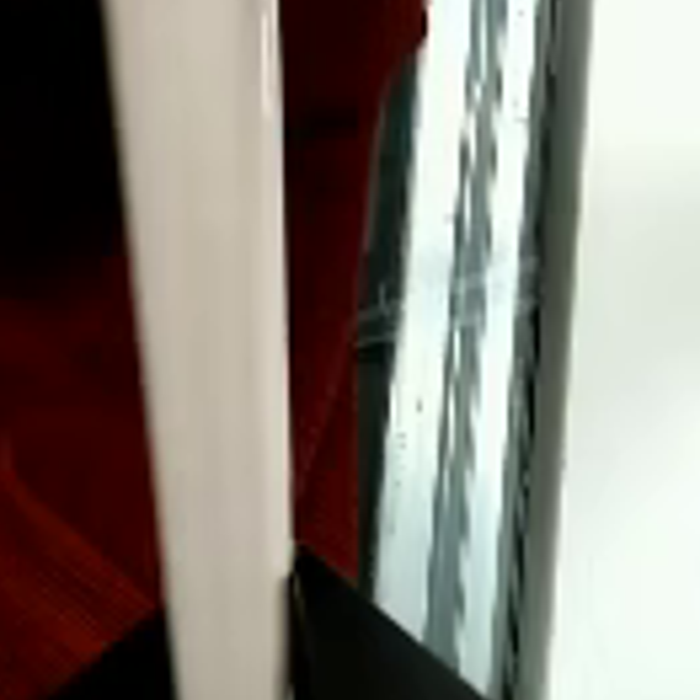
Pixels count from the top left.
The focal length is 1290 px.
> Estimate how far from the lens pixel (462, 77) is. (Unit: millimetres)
321 millimetres
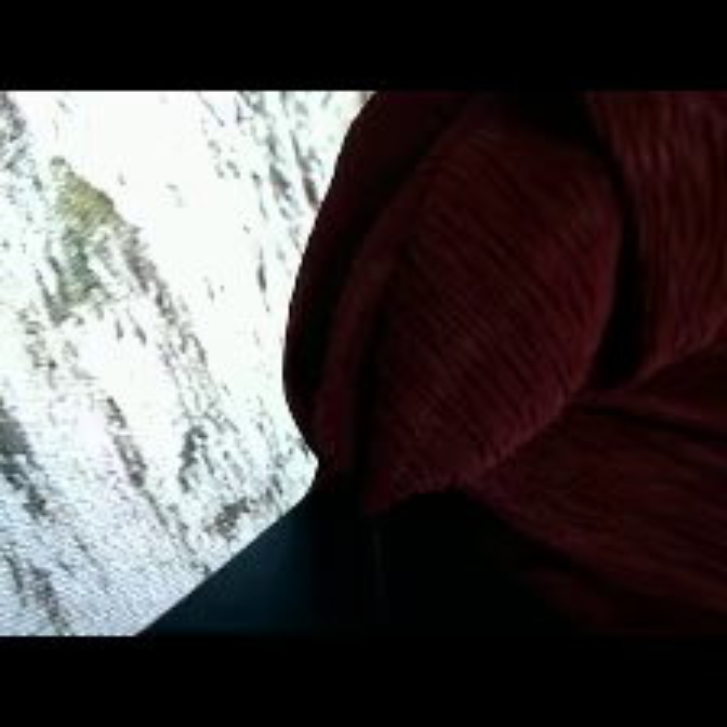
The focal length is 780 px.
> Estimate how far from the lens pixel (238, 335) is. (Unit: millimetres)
223 millimetres
